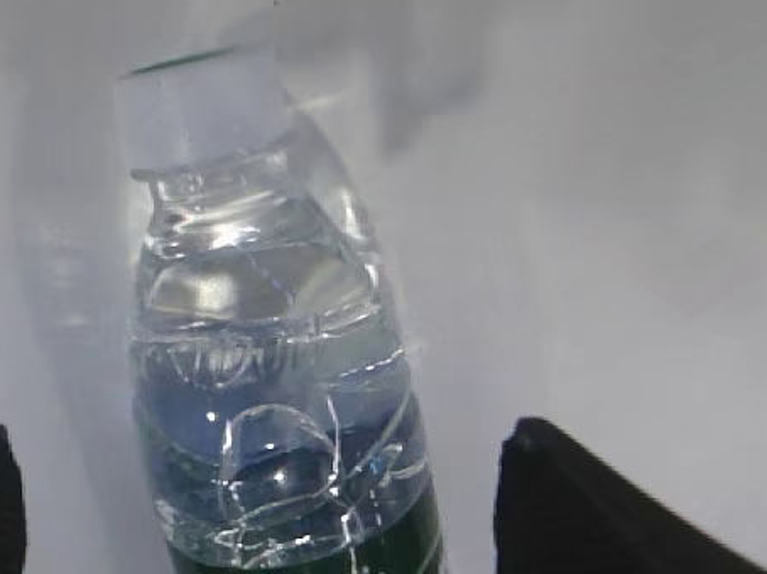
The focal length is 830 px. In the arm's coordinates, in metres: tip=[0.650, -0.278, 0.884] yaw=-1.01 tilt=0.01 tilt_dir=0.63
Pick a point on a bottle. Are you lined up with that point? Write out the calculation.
Bottle: pixel (277, 406)
Where the gripper would land: (252, 324)
Error right in the image ≈ 0.005 m
Error up in the image ≈ -0.015 m
Image right, in the arm's axes = (cos(yaw), sin(yaw)) = (cos(-1.01), sin(-1.01)) = (0.532, -0.847)
Image up, in the arm's axes = (-sin(yaw), cos(yaw)) = (0.847, 0.532)
Move = error right · image right + error up · image up = 0.005 · (0.532, -0.847) + (-0.015) · (0.847, 0.532) = (-0.010, -0.012) m
Target = tip + move = (0.650, -0.278) + (-0.010, -0.012) = (0.640, -0.290) m
Length of the move = √((-0.010)² + (-0.012)²) = 0.016 m
Lined up (within 0.02 m)? 0.016 < 0.02, so yes
